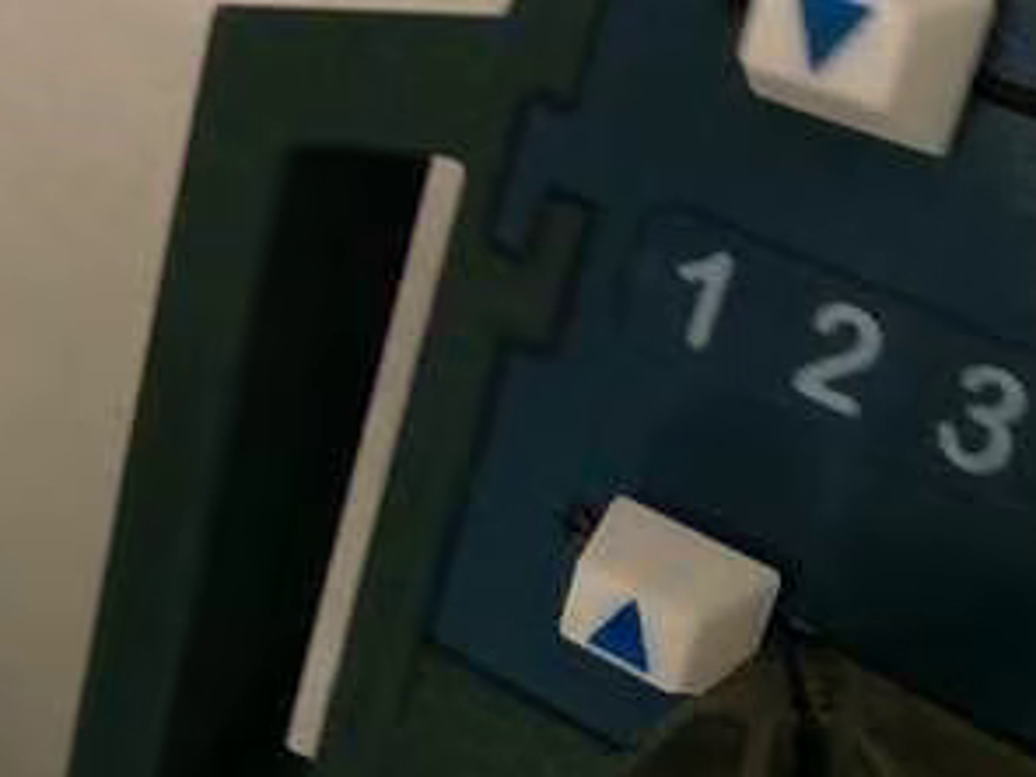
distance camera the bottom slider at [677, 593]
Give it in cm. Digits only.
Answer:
14.0
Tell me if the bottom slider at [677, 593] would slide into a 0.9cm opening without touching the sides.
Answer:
no
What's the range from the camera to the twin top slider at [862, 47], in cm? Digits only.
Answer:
11.9
